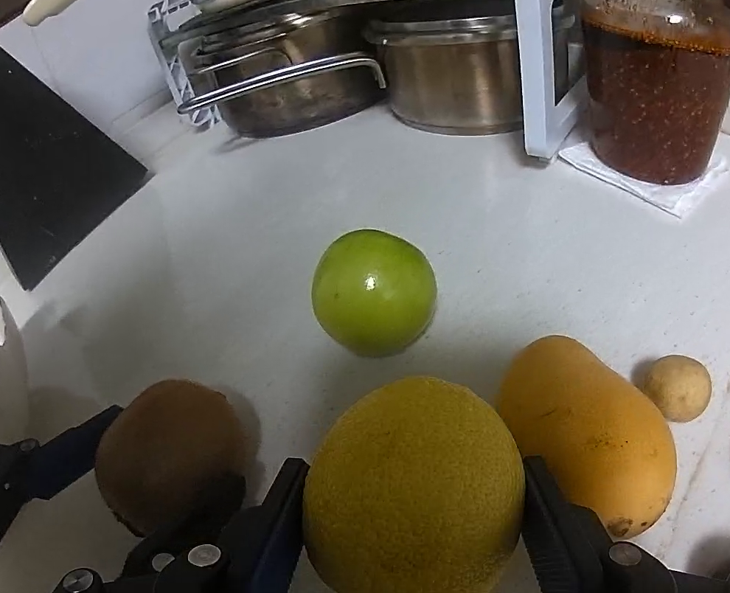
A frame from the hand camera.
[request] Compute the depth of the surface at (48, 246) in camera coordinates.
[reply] Roughly 35.5 cm from the viewpoint.
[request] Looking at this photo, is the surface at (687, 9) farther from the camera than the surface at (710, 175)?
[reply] No
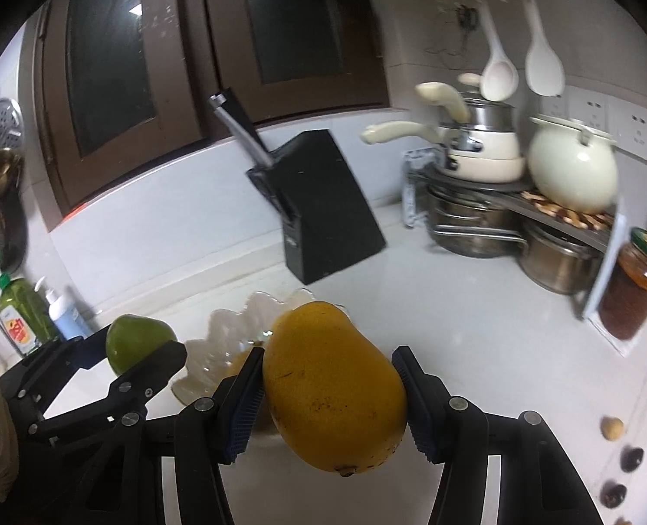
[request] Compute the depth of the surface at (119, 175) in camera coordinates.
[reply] Roughly 36.5 cm from the viewpoint.
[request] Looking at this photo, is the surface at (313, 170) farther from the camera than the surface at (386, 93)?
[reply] No
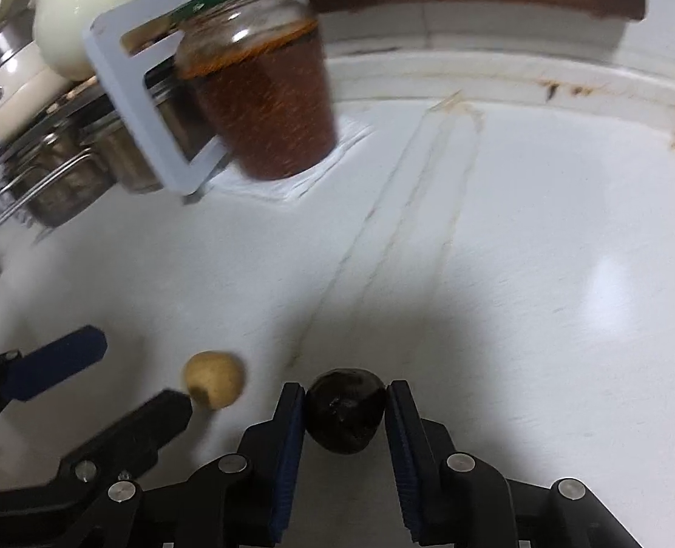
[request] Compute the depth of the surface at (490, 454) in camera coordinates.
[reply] Roughly 11.4 cm from the viewpoint.
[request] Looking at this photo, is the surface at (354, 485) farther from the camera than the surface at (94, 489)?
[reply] Yes
